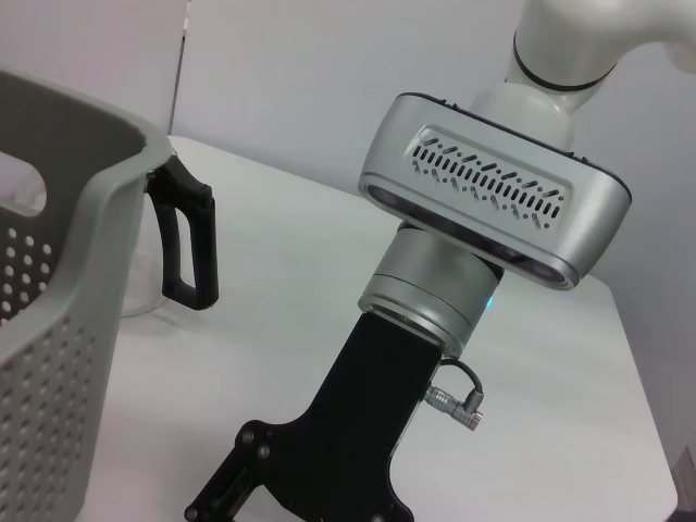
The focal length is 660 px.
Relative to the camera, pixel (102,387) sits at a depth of 28.8 cm.
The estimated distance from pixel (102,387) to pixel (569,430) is 36.4 cm.
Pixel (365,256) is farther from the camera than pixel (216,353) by 21.4 cm.
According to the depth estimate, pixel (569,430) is 51.2 cm from the camera.
